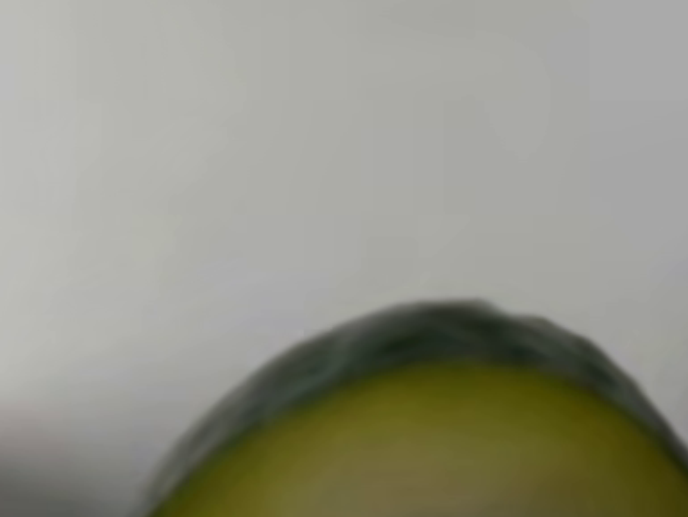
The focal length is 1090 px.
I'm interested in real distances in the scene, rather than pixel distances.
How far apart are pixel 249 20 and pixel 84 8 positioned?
0.029m

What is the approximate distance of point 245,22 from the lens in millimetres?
184

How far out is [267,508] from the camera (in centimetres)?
8.3

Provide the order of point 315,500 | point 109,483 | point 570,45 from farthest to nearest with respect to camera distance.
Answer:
point 109,483 → point 570,45 → point 315,500

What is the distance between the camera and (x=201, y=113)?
0.624ft

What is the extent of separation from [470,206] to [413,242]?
1.2 centimetres

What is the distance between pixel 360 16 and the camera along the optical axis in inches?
7.05

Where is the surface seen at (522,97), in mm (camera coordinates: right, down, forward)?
(29, -26, 177)

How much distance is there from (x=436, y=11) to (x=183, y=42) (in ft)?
0.143

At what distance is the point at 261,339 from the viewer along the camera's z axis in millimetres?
198

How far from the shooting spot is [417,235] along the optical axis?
186mm

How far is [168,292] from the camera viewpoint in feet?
0.658

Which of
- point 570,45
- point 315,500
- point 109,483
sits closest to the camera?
point 315,500

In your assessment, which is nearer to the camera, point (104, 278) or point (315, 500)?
point (315, 500)

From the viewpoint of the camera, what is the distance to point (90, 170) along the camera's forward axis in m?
0.198

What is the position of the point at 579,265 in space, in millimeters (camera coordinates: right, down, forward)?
(39, 1, 181)

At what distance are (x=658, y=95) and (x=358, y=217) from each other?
0.053 metres

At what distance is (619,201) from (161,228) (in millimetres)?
80

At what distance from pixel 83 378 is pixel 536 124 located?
3.87 inches

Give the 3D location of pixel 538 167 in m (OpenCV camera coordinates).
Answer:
(0.032, -0.015, 0.179)

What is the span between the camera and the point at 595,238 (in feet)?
0.589
